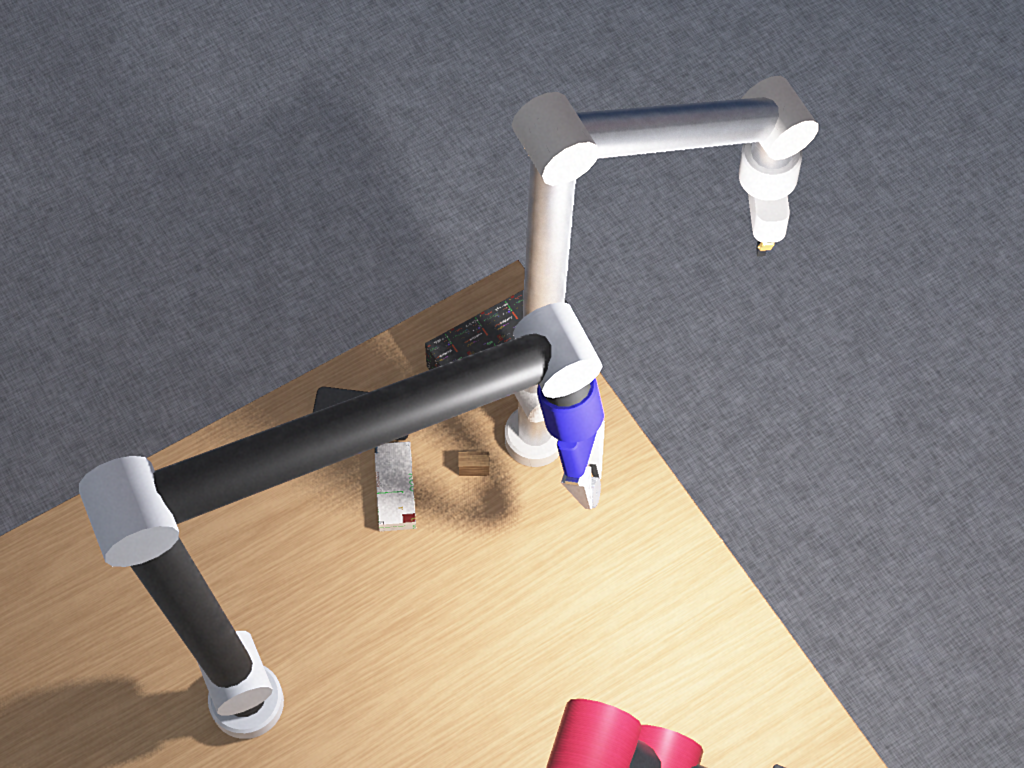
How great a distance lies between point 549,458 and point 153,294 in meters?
1.47

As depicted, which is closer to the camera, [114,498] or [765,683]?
[114,498]

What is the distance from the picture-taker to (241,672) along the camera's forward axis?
205.5cm

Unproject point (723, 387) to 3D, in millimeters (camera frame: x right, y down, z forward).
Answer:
(436, 7, 3490)

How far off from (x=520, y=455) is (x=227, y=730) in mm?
547

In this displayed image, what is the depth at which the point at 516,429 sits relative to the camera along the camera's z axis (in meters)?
2.39

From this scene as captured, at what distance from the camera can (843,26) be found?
391.3cm

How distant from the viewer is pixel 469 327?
2419 millimetres

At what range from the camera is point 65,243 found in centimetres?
362.5

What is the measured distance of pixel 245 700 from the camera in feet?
6.90

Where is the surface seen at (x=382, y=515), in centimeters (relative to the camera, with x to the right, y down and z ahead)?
(-17.9, 18.1, 233.7)

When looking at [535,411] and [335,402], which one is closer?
[535,411]

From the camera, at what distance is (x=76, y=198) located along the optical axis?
12.063 feet

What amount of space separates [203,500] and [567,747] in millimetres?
554

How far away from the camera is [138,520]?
5.169ft

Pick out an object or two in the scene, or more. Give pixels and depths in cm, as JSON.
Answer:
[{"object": "block", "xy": [474, 463], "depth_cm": 236.6}]

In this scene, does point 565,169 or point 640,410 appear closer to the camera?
point 565,169

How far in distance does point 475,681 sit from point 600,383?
480 mm
